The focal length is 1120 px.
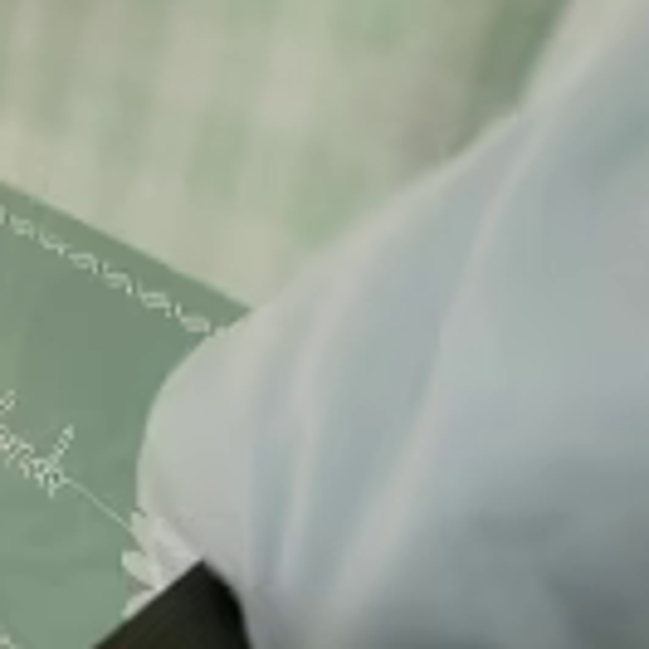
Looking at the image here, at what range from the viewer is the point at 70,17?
0.624 metres

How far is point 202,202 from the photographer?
0.540m

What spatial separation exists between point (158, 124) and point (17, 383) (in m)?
0.198

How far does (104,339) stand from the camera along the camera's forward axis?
60.1cm

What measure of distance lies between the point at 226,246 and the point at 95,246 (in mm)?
114

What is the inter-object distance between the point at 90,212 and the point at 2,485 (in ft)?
0.608

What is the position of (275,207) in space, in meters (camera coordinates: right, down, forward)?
(-0.022, -0.053, 0.502)

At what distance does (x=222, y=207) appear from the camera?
52.9cm

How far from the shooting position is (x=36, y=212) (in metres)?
0.653

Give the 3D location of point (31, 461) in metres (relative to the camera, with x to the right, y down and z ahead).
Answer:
(-0.172, 0.081, 0.652)

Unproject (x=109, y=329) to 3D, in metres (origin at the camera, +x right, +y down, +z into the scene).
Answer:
(-0.115, 0.003, 0.596)

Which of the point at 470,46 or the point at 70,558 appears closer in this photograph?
the point at 470,46

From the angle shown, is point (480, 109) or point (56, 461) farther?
point (56, 461)

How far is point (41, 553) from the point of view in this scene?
2.106 ft

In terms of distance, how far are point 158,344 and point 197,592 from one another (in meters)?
0.410

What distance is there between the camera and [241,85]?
51.8 centimetres

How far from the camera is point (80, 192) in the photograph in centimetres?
61.9

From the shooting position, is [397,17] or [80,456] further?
[80,456]

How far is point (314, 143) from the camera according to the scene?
484mm

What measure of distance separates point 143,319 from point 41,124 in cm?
15.5

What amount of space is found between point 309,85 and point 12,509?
1.101 feet
